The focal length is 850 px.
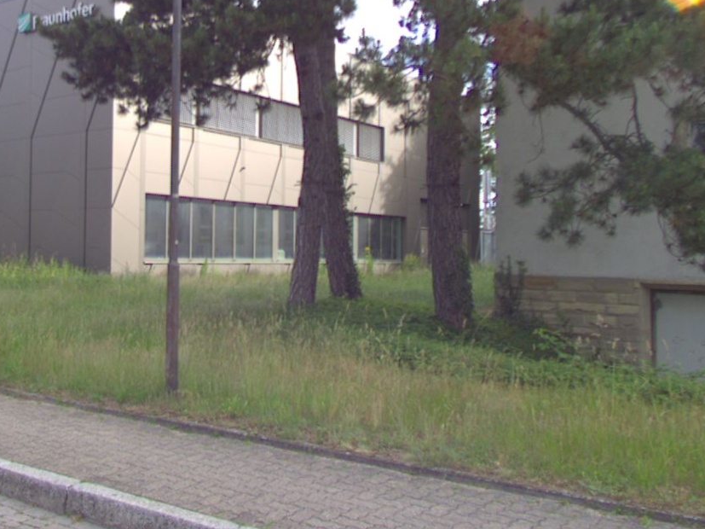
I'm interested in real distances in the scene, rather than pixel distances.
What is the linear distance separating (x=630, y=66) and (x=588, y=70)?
0.48 metres

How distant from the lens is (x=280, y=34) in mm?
10620

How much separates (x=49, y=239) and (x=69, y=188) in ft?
5.86

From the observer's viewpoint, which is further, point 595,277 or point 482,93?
point 595,277

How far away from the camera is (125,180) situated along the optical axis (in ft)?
84.2

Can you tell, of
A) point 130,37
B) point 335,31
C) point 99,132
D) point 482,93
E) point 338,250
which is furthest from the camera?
point 99,132

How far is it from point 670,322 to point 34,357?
527 inches

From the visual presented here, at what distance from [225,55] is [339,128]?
755 cm

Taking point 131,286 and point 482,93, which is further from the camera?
point 131,286

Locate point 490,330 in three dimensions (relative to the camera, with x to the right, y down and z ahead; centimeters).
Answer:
(249, 119, 1709)

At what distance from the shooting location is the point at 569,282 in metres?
18.8

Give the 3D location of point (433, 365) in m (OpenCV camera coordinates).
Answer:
(0.82, 1.05, 9.68)

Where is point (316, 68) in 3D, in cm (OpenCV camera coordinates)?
(-67, -350, 1573)

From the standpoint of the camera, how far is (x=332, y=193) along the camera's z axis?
1794 cm

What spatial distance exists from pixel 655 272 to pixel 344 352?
424 inches

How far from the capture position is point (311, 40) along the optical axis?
10.5 m

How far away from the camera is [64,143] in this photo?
26307 mm

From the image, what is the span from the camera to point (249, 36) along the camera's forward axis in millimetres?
10530

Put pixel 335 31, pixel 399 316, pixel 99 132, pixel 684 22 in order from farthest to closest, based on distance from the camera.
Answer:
pixel 99 132 → pixel 399 316 → pixel 335 31 → pixel 684 22

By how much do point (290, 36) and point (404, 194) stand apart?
33.0 meters

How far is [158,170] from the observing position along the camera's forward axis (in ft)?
89.3

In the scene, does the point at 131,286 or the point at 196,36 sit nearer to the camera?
the point at 196,36

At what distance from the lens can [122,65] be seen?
12.5 m
